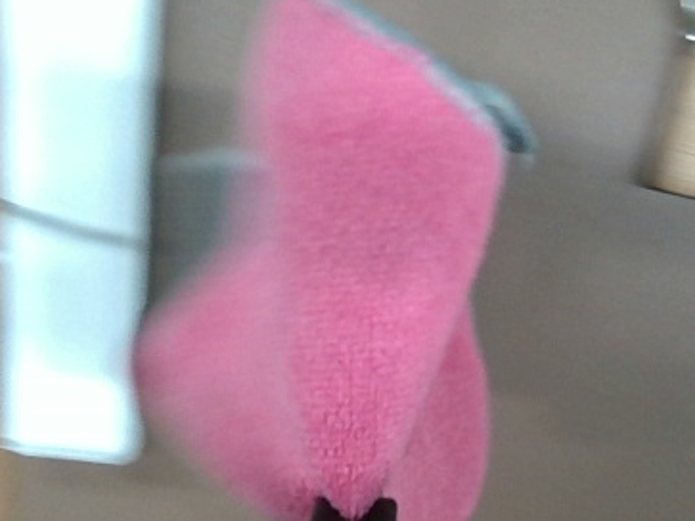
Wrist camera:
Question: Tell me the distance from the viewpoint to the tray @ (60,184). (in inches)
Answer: Around 13.6 inches.

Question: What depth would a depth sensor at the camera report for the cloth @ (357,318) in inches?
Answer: I'd say 5.7 inches.

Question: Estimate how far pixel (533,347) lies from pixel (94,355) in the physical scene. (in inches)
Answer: It's about 8.3 inches.

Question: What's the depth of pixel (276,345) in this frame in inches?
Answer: Its depth is about 6.0 inches.

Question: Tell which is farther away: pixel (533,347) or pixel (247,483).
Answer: I'd go with pixel (533,347).

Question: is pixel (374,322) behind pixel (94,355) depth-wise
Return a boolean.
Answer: False

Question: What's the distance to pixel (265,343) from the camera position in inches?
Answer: Its depth is about 6.2 inches.

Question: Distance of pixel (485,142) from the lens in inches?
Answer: Close to 5.8 inches.

